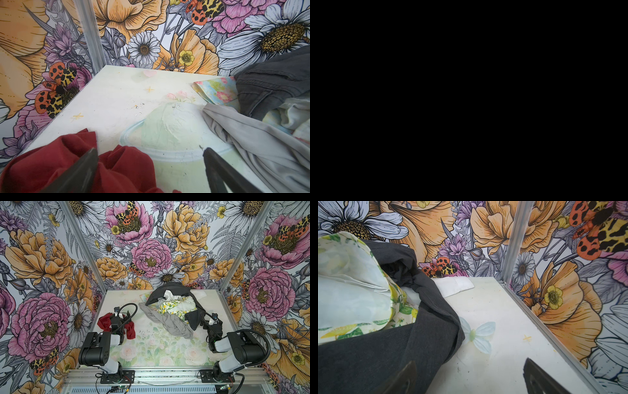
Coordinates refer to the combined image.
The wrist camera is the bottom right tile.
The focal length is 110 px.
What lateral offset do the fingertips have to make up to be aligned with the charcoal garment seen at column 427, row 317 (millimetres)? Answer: left: 67 millimetres
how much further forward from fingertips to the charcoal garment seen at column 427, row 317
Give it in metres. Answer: roughly 0.085 metres
